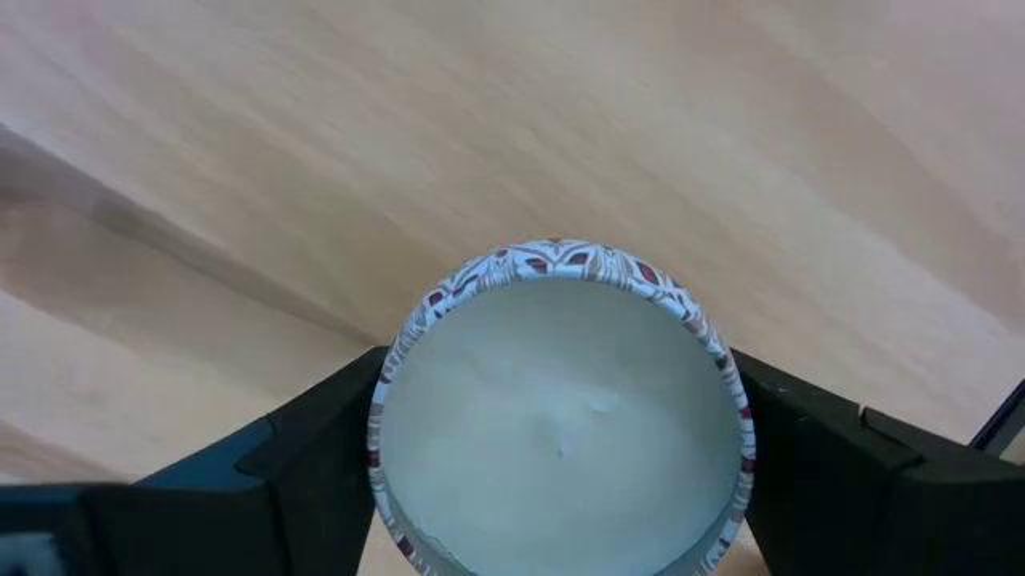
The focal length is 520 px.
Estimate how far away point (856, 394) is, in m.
0.14
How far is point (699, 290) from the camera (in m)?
0.13
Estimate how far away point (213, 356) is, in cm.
17.3
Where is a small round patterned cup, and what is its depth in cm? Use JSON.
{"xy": [561, 424], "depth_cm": 8.5}
